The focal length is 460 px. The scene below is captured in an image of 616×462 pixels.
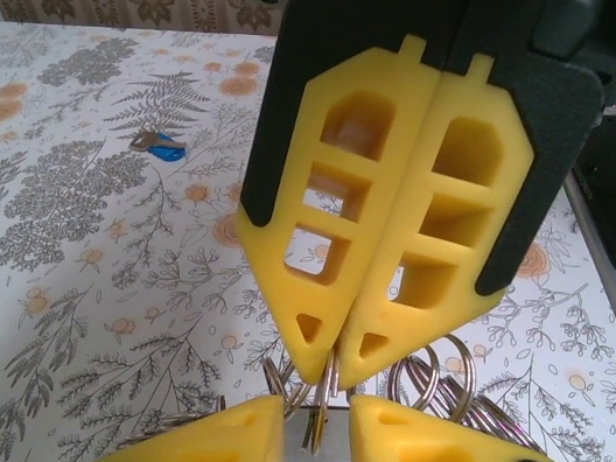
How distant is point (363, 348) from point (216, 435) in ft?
0.11

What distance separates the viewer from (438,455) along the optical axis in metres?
0.07

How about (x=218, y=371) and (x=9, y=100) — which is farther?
(x=9, y=100)

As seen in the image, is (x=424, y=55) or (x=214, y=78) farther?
(x=214, y=78)

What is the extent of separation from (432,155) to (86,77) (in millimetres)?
531

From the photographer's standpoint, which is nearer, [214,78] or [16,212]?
[16,212]

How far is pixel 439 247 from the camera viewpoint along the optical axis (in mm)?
82

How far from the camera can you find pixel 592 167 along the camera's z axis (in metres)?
0.37

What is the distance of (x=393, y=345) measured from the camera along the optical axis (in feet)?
0.29

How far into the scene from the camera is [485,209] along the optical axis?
8.0cm

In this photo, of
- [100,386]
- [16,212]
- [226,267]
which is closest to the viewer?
[100,386]

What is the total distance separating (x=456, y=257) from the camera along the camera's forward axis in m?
0.08

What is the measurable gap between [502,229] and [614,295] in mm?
278

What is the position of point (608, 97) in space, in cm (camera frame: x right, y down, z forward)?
(7.0, -3.1, 10.6)

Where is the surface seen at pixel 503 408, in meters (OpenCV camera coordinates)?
(0.106, 0.097, 0.242)

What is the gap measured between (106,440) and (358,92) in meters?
0.23

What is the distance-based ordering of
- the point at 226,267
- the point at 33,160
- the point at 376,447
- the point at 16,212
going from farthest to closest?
the point at 33,160
the point at 16,212
the point at 226,267
the point at 376,447

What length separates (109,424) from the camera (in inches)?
9.26

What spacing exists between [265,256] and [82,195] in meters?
0.33

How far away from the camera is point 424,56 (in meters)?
0.07

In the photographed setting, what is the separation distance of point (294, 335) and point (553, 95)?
62 mm

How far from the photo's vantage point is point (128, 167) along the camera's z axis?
39.3 cm

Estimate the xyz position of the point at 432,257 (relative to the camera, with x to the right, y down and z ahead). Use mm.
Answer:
(23, 5, 82)
